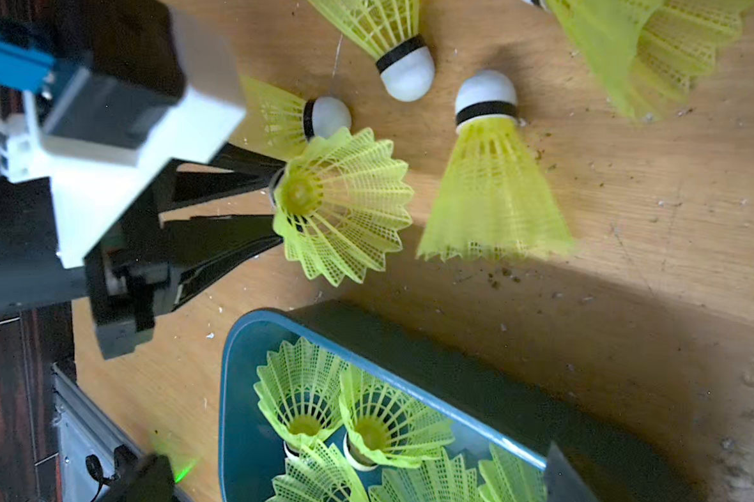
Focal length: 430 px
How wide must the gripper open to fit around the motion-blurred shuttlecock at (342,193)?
Around 62 millimeters

